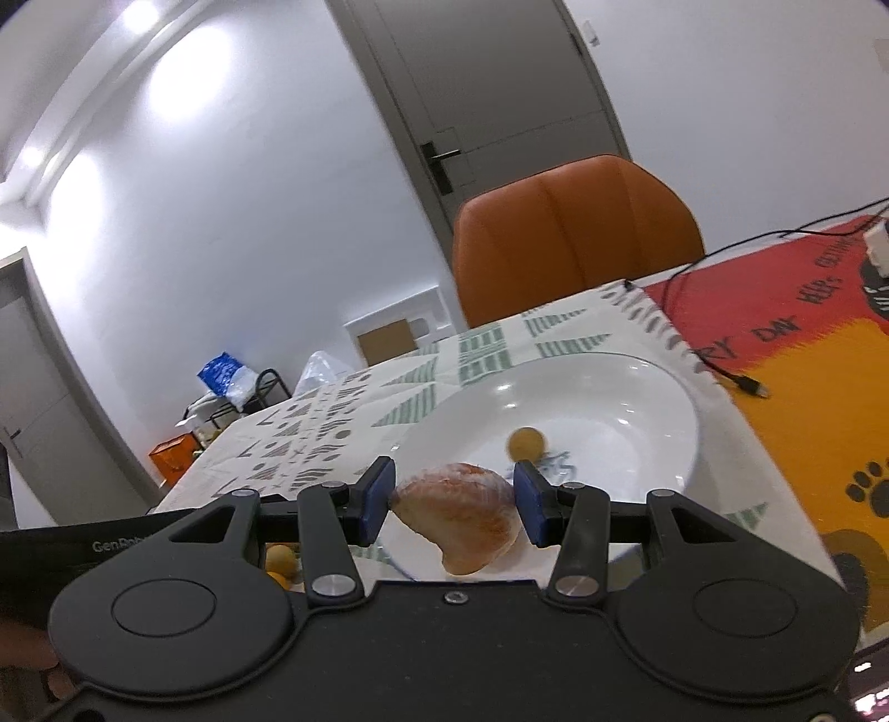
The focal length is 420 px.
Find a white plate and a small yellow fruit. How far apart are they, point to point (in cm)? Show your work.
White plate: pixel (618, 425), depth: about 25.5 cm
Small yellow fruit: pixel (526, 445), depth: about 26.1 cm
Offset in the image plane: about 6.2 cm
Depth offset = 26.1 - 25.5 = 0.6 cm
Straight-line distance = sqrt(offset in the image plane^2 + depth offset^2) = sqrt(6.2^2 + 0.6^2) = 6.2 cm
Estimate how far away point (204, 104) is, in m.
1.367
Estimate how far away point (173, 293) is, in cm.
178.2
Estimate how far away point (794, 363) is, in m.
0.239
